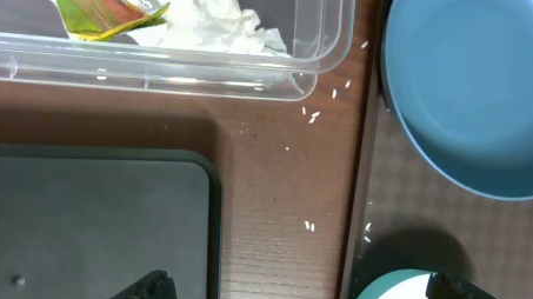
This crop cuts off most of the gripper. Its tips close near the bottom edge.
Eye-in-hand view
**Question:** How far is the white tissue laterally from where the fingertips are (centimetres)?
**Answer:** left 5.2 cm

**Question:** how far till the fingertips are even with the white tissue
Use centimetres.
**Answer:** about 16.2 cm

